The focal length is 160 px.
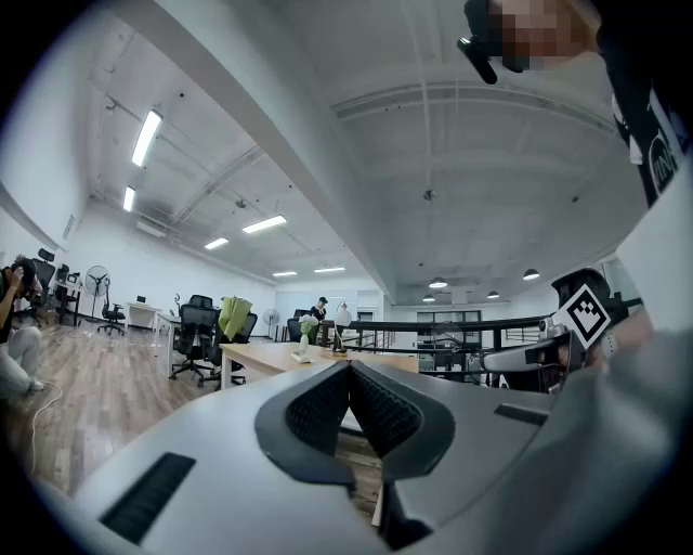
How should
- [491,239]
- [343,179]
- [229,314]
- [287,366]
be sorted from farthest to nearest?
[491,239]
[343,179]
[229,314]
[287,366]

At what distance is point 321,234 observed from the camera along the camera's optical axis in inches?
200.40

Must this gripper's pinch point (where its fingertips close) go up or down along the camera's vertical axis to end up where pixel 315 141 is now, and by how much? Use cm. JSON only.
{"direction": "up", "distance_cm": 138.1}

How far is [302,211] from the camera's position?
406.9cm

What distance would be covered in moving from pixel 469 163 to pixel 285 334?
762.6 centimetres

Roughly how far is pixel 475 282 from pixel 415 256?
10.879ft

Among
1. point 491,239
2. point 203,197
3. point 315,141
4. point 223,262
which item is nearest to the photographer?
point 315,141

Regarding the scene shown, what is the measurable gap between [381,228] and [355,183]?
186.1cm

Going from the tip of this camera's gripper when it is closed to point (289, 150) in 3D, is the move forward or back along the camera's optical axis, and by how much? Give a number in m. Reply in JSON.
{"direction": "forward", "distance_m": 0.896}

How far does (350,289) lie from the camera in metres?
6.393

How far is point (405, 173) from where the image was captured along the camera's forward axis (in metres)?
2.578

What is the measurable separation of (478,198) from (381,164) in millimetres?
2213

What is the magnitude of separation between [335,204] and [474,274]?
22.322 feet

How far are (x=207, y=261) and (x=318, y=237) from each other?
12.866ft

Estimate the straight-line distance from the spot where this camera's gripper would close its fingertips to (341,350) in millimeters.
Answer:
1132

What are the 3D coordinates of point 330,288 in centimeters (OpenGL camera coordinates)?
(-62.4, -44.8, -659.4)

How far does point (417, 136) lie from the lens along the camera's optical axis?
188.6 cm

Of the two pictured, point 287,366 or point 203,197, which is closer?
point 287,366

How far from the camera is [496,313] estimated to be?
554.3cm

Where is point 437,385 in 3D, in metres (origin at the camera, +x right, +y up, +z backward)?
(0.046, -0.054, -0.067)

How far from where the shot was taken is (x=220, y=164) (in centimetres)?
221.0

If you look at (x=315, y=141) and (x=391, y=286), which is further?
(x=391, y=286)

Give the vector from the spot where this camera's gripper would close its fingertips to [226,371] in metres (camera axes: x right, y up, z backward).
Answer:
(-0.829, -0.591, -0.775)

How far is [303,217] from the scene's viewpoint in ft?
14.079

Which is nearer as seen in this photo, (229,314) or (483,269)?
(229,314)

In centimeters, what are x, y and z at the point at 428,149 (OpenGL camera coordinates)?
(107.9, 169.5, -167.8)

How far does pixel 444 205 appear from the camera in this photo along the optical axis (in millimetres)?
3090
